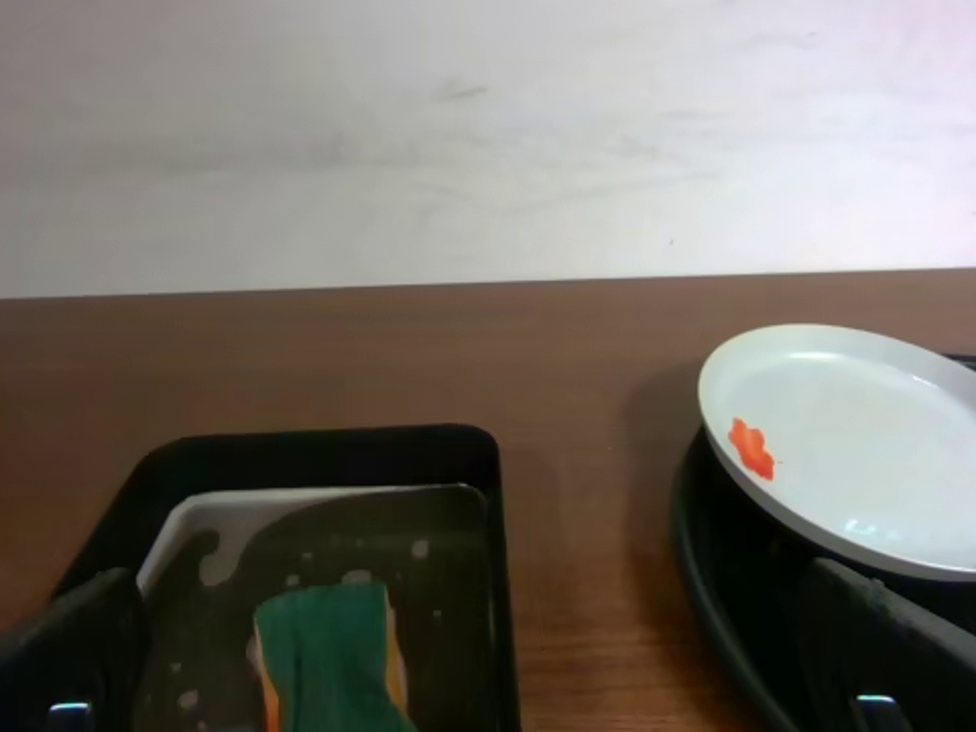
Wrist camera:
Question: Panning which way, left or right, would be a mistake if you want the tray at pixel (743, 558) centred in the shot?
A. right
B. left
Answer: B

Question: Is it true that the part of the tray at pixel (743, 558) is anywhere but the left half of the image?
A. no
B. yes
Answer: B

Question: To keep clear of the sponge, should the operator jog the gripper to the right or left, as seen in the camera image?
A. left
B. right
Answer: B

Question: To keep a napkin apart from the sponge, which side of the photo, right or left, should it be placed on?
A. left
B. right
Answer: B

